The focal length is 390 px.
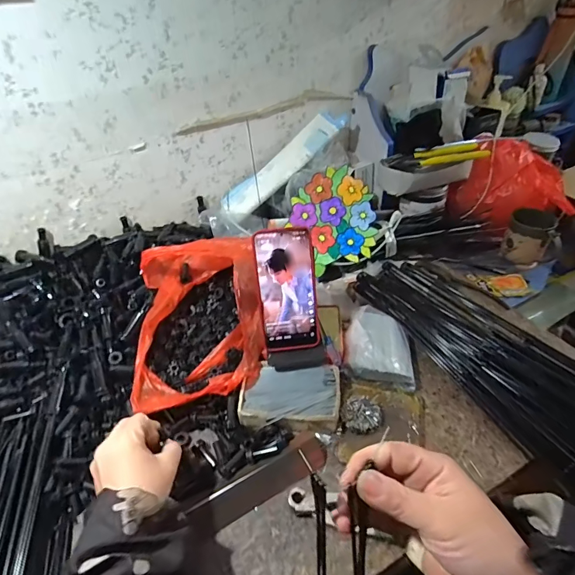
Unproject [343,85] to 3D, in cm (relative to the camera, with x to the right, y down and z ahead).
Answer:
(11.9, -43.1, 82.8)

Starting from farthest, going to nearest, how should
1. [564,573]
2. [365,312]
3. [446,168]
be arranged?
1. [446,168]
2. [365,312]
3. [564,573]

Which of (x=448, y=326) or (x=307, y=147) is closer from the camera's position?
(x=448, y=326)

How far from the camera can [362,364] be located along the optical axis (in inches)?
20.89

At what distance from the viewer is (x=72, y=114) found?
61.6cm

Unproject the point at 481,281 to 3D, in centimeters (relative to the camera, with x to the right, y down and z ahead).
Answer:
(39.8, -1.1, 79.7)

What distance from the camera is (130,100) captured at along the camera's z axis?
2.110ft

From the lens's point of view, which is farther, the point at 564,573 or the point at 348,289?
the point at 348,289

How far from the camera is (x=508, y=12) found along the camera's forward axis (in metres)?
0.958

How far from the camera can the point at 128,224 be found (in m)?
0.755

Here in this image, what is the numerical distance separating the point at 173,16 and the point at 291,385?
0.598 metres

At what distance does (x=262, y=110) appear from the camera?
0.756 meters

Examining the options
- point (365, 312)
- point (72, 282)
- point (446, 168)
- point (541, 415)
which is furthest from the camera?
point (446, 168)

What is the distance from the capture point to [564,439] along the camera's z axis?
452 millimetres

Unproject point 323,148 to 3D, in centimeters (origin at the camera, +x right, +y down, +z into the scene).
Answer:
(7.5, -28.8, 80.6)

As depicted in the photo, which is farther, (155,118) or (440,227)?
(440,227)

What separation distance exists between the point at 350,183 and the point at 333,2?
348mm

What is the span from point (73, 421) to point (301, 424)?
0.966ft

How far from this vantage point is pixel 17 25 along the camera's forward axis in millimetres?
532

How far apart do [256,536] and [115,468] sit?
0.169 metres

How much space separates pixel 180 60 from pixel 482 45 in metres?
0.746

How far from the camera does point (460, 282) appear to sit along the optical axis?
70.9cm

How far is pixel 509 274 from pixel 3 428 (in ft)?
2.920
